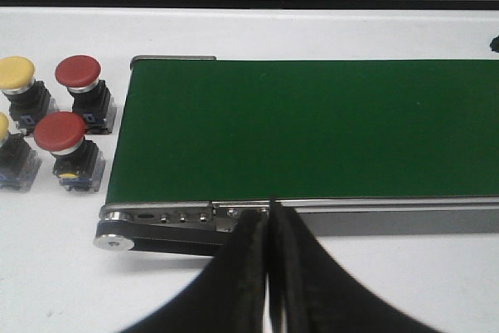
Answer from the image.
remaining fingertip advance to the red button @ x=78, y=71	27.4 cm
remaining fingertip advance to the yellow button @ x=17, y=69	27.4 cm
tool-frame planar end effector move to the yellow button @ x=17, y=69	left by 21.7 cm; up by 0.5 cm
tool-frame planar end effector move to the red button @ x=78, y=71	left by 16.4 cm; up by 0.3 cm
